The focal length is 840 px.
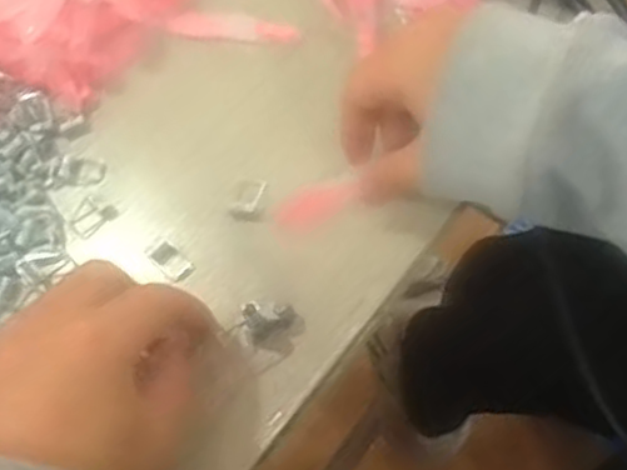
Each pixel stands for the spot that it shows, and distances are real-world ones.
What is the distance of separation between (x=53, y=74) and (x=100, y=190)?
0.250 feet

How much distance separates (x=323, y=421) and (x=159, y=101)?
2.504 ft

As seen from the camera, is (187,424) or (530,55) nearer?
(530,55)

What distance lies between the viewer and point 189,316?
1.256 feet

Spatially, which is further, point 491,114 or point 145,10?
point 145,10

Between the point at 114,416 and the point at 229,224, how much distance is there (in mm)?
144

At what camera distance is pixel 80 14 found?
485 millimetres

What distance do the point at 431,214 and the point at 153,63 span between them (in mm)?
193

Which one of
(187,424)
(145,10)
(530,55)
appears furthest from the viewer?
(145,10)

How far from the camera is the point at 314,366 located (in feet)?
1.334

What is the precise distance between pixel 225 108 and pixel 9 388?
0.215 metres

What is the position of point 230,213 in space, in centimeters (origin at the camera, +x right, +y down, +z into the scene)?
(-4.2, -1.2, 45.1)

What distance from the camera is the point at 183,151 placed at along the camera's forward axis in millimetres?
479

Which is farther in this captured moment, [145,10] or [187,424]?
[145,10]

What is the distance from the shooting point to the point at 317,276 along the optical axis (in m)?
0.429

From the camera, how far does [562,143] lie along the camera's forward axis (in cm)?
30.7

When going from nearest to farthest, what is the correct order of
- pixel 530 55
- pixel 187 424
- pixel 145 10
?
pixel 530 55
pixel 187 424
pixel 145 10

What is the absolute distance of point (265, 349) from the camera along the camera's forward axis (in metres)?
0.413

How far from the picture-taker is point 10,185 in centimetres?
46.9

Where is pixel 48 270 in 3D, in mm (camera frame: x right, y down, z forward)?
(-130, 17, 449)

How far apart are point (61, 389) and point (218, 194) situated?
16.3 cm

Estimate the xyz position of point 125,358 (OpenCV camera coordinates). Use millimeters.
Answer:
(-71, 47, 346)

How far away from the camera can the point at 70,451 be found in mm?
321
